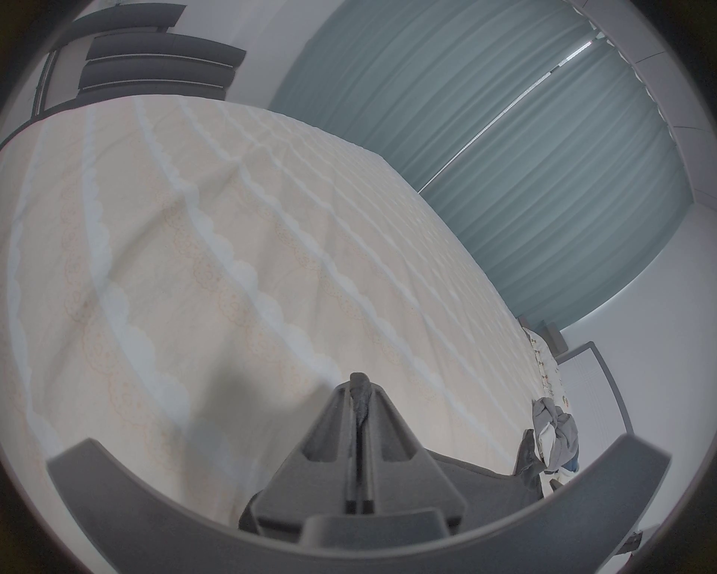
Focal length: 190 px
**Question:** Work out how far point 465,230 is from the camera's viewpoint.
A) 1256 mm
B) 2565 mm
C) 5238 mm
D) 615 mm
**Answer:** A

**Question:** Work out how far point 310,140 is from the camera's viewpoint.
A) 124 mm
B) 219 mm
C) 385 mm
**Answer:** C

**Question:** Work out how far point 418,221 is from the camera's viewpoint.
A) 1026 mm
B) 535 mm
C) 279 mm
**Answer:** B

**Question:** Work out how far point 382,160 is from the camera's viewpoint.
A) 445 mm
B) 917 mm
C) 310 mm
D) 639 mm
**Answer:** B

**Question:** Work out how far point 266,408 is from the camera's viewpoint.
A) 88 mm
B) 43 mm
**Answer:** A

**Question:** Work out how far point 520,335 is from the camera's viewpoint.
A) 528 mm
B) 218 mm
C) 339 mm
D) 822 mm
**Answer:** D

